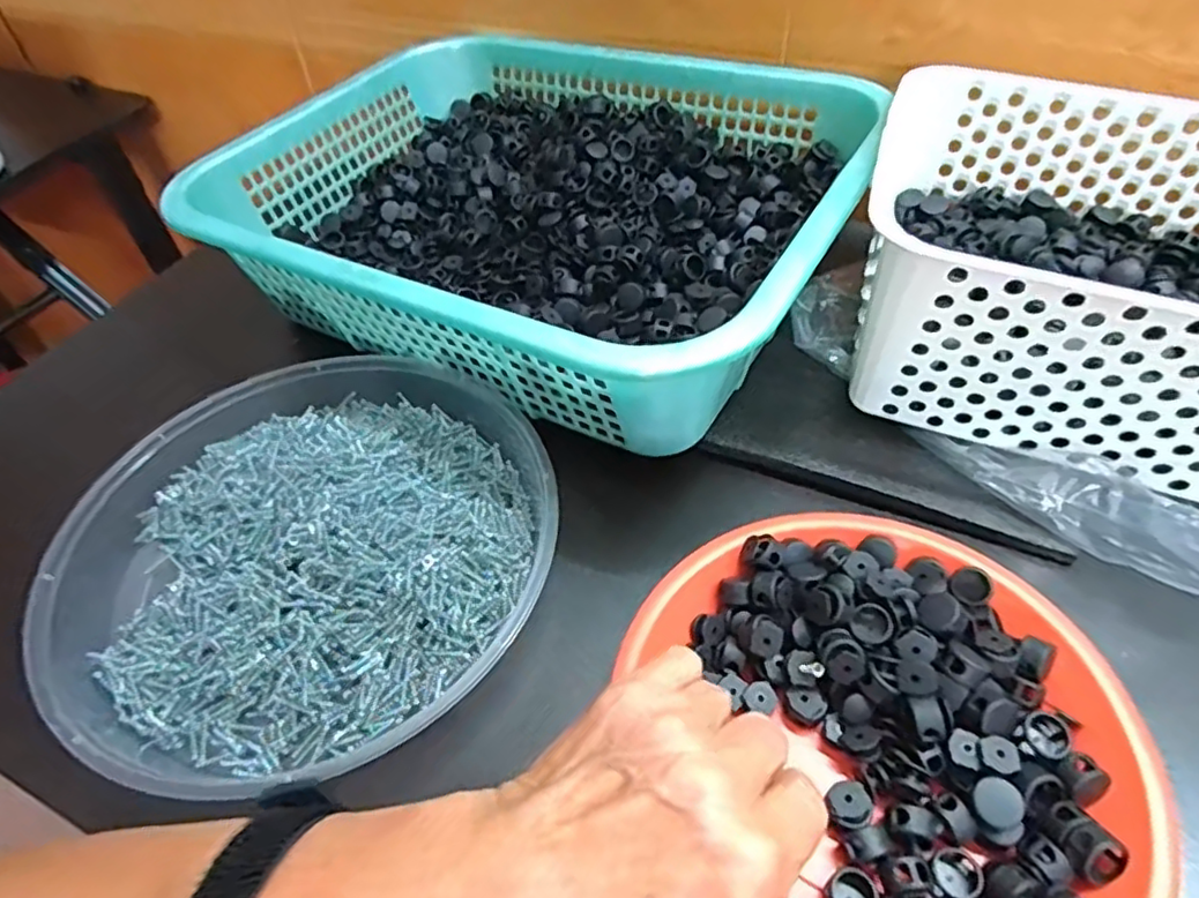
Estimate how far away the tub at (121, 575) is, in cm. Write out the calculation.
Opposite edges: (36, 569), (551, 569)
Actual span: about 25.6 cm
Span in the image = 551 - 36 = 515 px
Focal length: about 700 px
Distance from the camera = focal length * actual span / span in the image = 700 * 25.6 / 515 = 34.8 cm
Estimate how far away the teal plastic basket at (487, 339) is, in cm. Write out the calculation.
Opposite edges: (166, 183), (740, 385)
Actual span: about 39.1 cm
Span in the image = sqrt((740 - 166)^2 + (385 - 183)^2) = 609 px
Distance from the camera = focal length * actual span / span in the image = 700 * 39.1 / 609 = 44.9 cm
